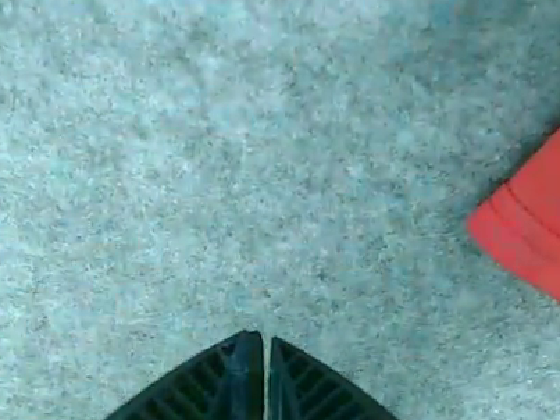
> How distant is the spot at (27, 305) from the spot at (531, 224)? Measure in mm. Number only.
167
> How far back from the lens is the spot at (531, 224)? Measure in mm. Number only.
166
> What is the depth value of the spot at (530, 324)? Measure in mm. Number only.
203
> Could you estimate how far the spot at (364, 59) is from the camera? Measure in mm. Number only.
169
> Camera distance of the spot at (388, 219)? Measure in mm. Number only.
190
> Depth to the spot at (405, 242), please. Measure in mm. Number only.
193
> Give me the direct distance from the spot at (364, 59) to the spot at (388, 219). Measure in mm. Number only.
49
